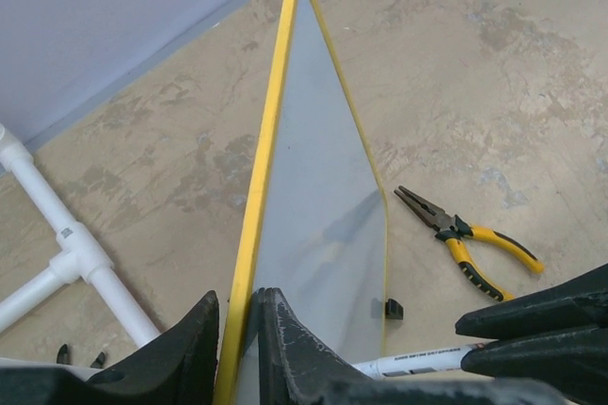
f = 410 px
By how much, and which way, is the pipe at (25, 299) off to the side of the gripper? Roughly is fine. left 24cm
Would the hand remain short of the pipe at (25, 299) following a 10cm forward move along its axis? yep
